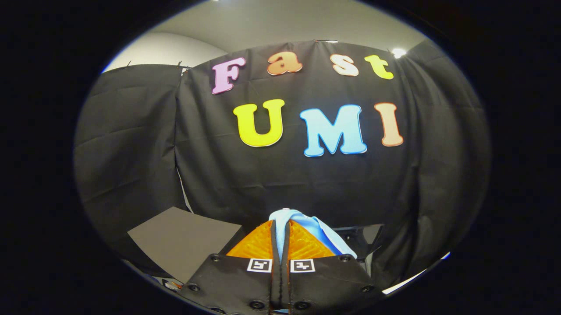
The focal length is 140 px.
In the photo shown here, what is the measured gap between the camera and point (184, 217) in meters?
0.391

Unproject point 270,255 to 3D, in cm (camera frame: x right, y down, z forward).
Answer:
(-0.9, 7.1, 7.7)

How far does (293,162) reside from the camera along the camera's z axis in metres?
0.840

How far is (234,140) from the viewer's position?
0.876m

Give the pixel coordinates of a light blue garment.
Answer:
(307, 227)

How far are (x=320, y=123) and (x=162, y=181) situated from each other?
109.1 centimetres

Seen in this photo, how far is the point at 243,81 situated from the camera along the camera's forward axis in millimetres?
804

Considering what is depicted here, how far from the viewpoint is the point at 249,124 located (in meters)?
0.856

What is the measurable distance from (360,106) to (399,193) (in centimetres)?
67.8

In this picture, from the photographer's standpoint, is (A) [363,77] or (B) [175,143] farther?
(B) [175,143]

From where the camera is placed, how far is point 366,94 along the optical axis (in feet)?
2.141

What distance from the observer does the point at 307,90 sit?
75.0 centimetres

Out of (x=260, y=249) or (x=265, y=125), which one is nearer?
(x=260, y=249)

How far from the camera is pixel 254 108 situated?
0.836m

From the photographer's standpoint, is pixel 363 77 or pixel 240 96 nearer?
pixel 363 77

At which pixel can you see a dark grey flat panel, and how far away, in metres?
[184, 243], 0.253 metres

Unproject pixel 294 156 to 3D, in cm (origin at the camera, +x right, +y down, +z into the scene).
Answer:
(5.8, -4.5, 83.6)

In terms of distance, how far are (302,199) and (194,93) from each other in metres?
1.168

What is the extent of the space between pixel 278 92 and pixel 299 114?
21.7 centimetres
